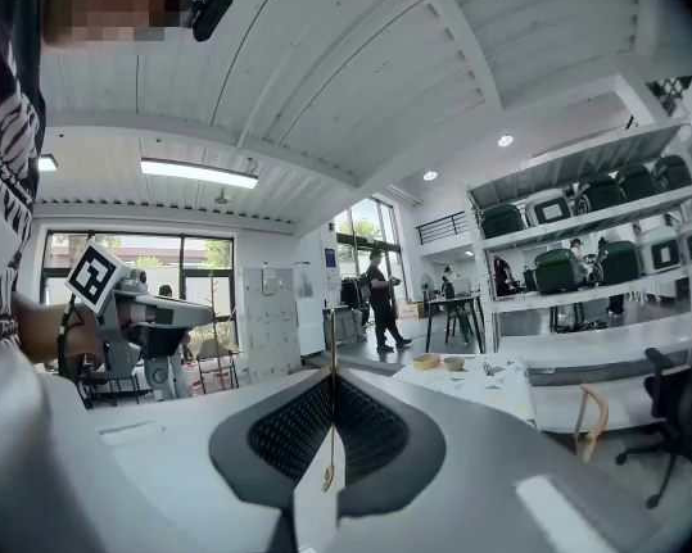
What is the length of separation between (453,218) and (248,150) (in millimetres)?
6845

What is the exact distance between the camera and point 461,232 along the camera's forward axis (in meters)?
6.16

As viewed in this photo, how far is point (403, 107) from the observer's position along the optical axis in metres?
1.46

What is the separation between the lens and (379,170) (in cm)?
229.7

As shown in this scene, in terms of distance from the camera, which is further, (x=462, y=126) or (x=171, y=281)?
(x=171, y=281)

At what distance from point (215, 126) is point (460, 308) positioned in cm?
394.6

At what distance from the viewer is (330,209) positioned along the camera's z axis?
3.05 m

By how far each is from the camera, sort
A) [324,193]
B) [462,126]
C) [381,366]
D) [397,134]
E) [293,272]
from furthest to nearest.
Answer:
[293,272] → [324,193] → [381,366] → [397,134] → [462,126]

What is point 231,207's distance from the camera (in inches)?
112.56

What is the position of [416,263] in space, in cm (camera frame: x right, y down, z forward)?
(259.2, -47.2, 693.1)

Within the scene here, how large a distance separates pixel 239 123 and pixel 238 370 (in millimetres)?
3249

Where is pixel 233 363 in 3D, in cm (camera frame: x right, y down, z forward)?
(-160.5, 125.0, 239.9)

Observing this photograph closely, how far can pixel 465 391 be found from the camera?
2.104 ft

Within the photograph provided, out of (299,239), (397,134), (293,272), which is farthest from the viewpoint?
(299,239)

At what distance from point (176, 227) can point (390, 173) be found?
3.39 m

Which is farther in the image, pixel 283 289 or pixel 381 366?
pixel 283 289

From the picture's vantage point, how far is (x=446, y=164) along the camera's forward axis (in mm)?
6007

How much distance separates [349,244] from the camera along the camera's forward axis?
5277 millimetres

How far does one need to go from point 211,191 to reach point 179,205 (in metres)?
0.73

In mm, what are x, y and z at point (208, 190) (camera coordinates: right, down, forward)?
(-1926, -1218, 2262)

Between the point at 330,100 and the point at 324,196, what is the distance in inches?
68.14

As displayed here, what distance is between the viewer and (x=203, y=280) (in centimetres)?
294.1

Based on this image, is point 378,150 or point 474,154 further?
point 474,154
